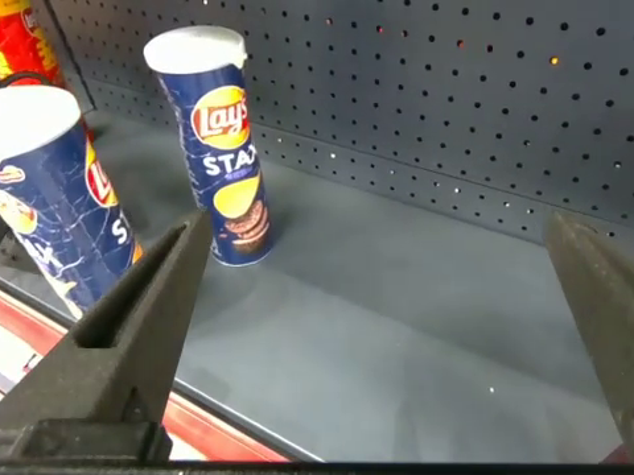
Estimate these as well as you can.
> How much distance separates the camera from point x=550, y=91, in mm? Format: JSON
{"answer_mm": 344}
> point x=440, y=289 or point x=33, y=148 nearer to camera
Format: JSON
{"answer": "point x=33, y=148"}
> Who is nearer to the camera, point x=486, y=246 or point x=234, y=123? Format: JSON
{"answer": "point x=234, y=123"}
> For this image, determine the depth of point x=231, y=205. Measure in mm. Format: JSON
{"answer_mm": 380}
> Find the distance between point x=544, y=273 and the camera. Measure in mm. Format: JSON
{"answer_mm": 407}
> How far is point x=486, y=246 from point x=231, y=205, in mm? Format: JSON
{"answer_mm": 255}
